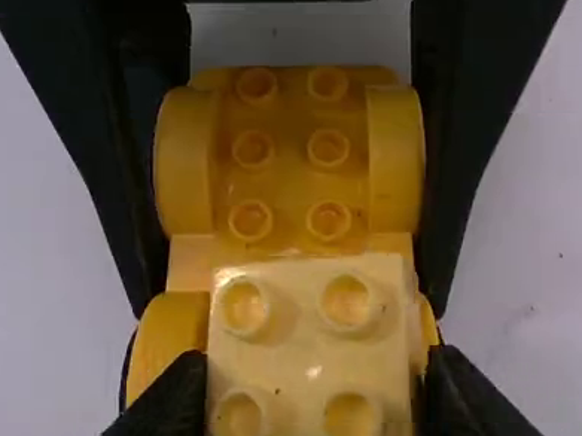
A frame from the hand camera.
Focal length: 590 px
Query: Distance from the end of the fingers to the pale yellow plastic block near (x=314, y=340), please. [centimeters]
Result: Something like 1.1cm.
